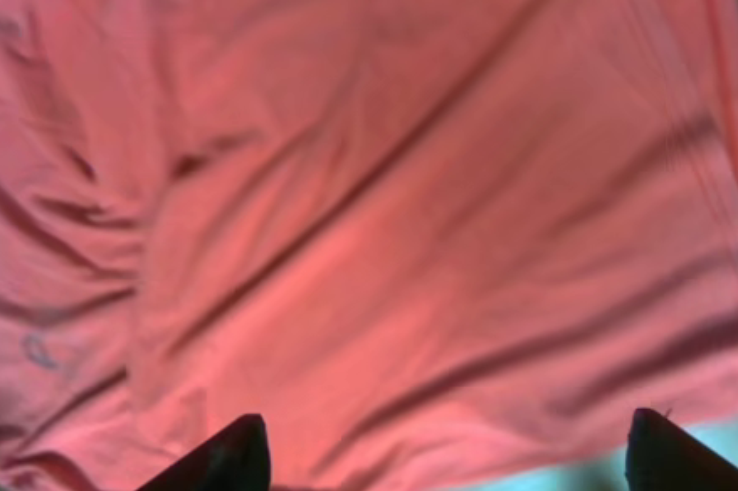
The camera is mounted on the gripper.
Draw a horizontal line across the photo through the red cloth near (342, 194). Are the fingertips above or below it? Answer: below
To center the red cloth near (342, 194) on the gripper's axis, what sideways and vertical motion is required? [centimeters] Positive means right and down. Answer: -7.2, 4.6
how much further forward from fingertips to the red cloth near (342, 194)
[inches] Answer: 11.4
